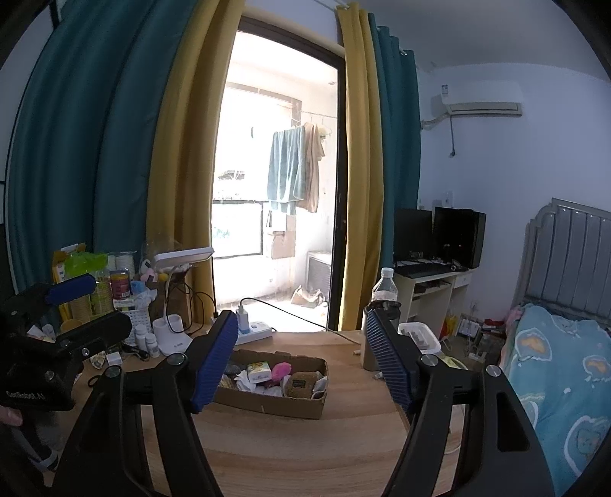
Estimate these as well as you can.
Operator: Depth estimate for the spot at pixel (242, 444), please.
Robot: 29.2 cm
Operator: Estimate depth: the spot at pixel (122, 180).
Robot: 63.1 cm
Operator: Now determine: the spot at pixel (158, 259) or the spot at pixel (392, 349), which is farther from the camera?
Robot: The spot at pixel (158, 259)
